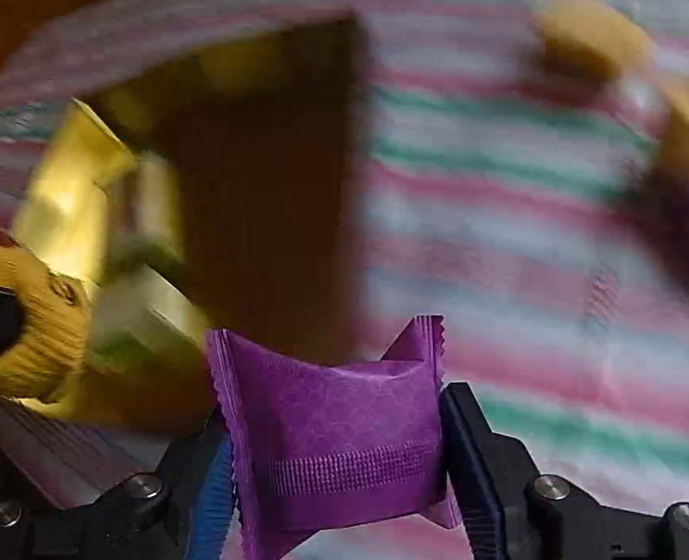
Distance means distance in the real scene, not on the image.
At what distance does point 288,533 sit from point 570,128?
0.931 ft

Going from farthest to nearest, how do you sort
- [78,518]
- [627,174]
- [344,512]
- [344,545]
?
[627,174], [344,545], [344,512], [78,518]

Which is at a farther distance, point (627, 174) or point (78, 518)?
point (627, 174)

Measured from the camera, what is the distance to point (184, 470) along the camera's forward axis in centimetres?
8.5

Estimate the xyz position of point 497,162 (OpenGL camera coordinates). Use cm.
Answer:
(9.4, 7.2, -28.2)

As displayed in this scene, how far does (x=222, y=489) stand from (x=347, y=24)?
309 millimetres

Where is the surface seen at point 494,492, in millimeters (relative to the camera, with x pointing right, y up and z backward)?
(27, -39, -79)

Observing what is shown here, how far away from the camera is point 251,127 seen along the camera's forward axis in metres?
0.359

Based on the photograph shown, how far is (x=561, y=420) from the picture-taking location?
210 mm

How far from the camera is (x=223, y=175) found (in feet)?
1.128

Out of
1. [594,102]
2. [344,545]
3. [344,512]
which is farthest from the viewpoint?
[594,102]

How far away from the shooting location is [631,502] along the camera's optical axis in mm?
181

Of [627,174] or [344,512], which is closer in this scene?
[344,512]

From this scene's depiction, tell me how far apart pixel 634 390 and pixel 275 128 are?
296 mm

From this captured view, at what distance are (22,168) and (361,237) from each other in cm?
44.6

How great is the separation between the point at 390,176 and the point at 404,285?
0.253 ft

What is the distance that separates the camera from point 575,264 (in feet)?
0.791

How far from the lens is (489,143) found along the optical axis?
11.41 inches

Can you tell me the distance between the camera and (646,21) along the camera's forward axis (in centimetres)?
30.2

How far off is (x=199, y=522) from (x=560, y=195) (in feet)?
0.843

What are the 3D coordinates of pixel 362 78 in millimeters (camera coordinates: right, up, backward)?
(13, 147, -333)

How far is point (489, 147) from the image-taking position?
28.9 centimetres

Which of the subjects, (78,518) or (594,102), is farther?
(594,102)
